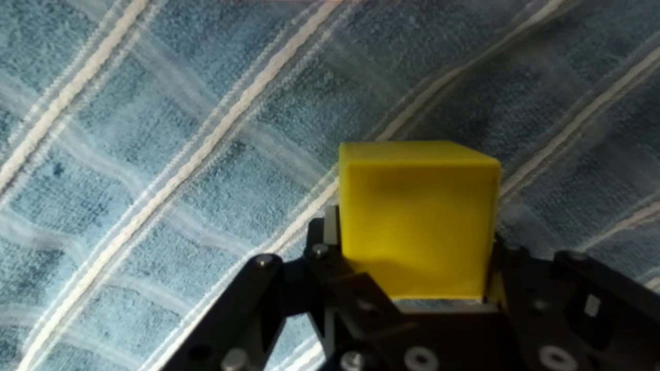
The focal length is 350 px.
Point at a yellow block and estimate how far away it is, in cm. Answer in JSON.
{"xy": [418, 186], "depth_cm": 11.5}
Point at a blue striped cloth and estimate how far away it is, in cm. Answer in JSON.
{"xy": [184, 104], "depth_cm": 14.5}
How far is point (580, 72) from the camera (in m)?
0.147
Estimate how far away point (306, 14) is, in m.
0.134
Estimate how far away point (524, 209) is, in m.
0.168
